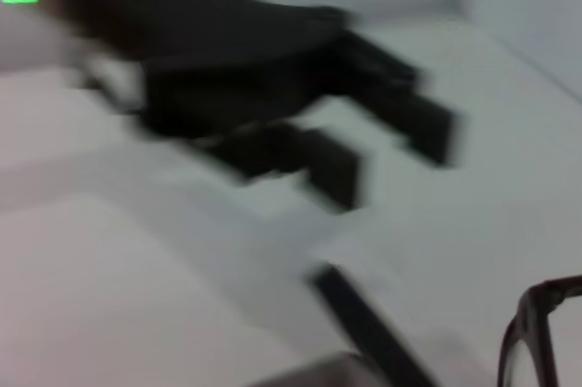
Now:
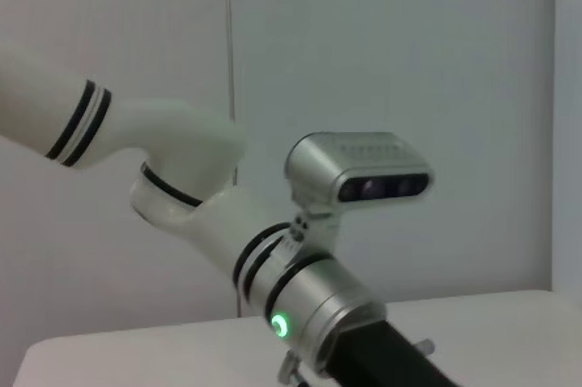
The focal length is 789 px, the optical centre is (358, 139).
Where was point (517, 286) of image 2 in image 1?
[420, 11]
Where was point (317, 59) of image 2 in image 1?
out of view
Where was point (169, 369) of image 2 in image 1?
[15, 141]
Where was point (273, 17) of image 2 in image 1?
out of view
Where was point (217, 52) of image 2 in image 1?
out of view
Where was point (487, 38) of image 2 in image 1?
out of view
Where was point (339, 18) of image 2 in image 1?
out of view
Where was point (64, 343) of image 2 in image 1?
out of view
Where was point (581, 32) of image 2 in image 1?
out of view
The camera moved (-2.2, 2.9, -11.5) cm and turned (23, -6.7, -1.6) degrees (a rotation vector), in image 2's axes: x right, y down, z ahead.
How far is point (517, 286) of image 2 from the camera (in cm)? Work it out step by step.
In image 1: (420, 11)
Lens distortion: small
With the camera's turn undone = (420, 11) rotated by (-23, 6.7, 1.6) degrees = (516, 337)
Disparity in y = 337 - 286 = 51 px
Pixels from centre = 337 - 139 = 198 px
Depth = (focal length * move down - pixels from centre * move ahead) / disparity = (789 * 2.9 - 198 * (-11.5)) / 51 = (2288.1 - (-2277)) / 51 = 4565.1 / 51 = 89.5 cm
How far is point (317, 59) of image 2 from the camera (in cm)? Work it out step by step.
In image 1: out of view, so can't triangulate
Estimated depth ~ 81.3 cm
